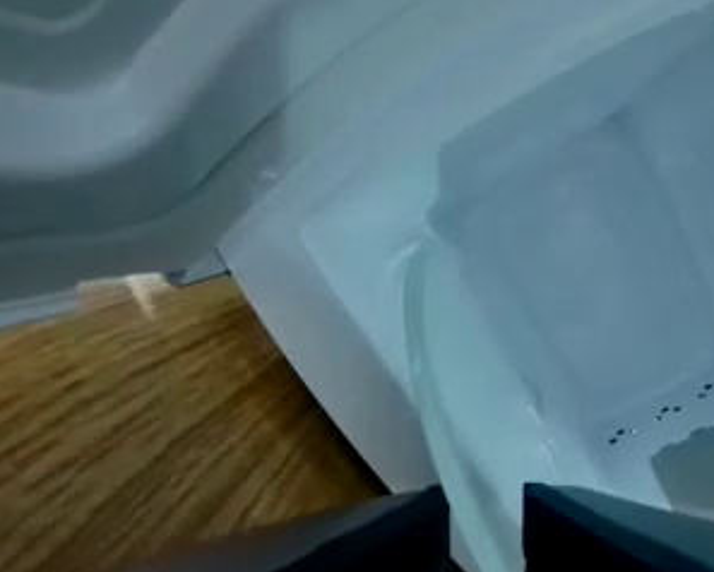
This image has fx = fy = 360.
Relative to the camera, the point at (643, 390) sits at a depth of 11 inches.
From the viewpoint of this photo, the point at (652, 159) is 9 inches away.
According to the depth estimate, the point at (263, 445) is 4 inches from the camera.
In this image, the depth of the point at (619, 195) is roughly 10 inches.
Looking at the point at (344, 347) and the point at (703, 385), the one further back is the point at (703, 385).
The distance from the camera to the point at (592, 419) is 12 inches.
